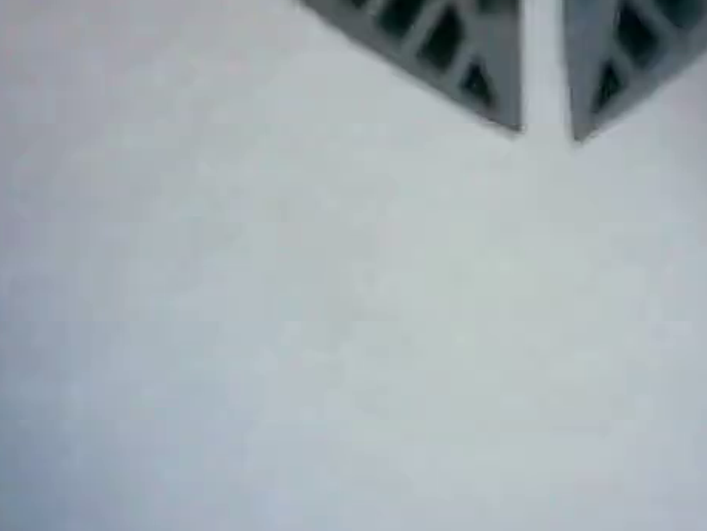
Operator: Which is closer to where the photo was taken from, the spot at pixel [403, 295] or the spot at pixel [408, 508]?
A. the spot at pixel [408, 508]
B. the spot at pixel [403, 295]
Robot: A
Operator: Which has the lower depth value, the spot at pixel [378, 131] or the white sheet at [298, 395]?
A. the spot at pixel [378, 131]
B. the white sheet at [298, 395]
Robot: B
Operator: Find the distance between the spot at pixel [562, 374] and the camera.
A. 18.7 centimetres
B. 36.5 centimetres
Robot: A
